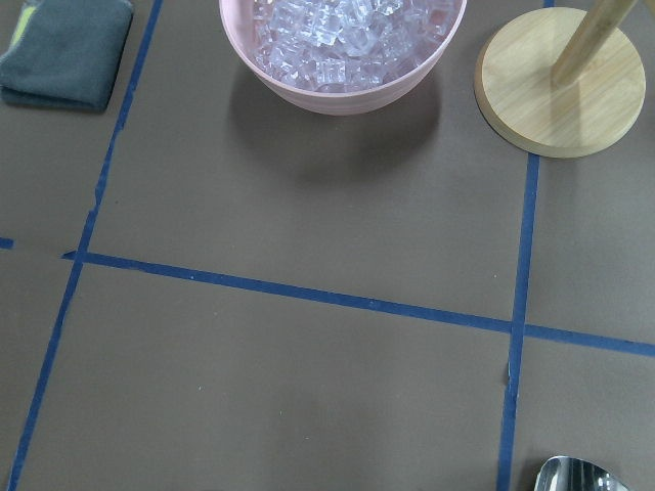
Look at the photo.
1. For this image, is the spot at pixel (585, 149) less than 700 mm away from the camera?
Yes
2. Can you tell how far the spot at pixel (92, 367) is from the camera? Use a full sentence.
From the viewpoint of this photo, the spot at pixel (92, 367) is 417 mm away.
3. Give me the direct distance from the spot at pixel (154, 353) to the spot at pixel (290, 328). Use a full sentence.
The distance of the spot at pixel (154, 353) from the spot at pixel (290, 328) is about 122 mm.
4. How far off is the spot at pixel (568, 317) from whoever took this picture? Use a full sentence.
The spot at pixel (568, 317) appears at a camera distance of 390 mm.
